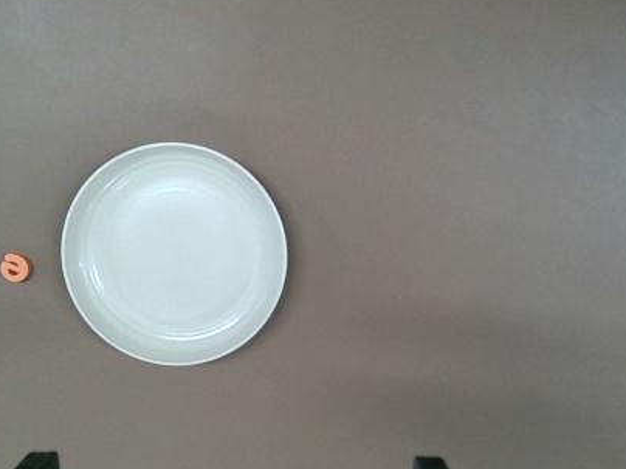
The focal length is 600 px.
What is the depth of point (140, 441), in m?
0.579
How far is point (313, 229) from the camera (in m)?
0.545
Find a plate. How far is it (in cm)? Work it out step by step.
Pixel: (172, 242)
Edges: (62, 253), (285, 253)
Apparent size = 285 - 62 = 223 px
Physical size ~ 19.6 cm
Depth = focal length * physical size / apparent size = 600 * 19.6 / 223 = 52.7 cm
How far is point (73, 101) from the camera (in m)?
0.529
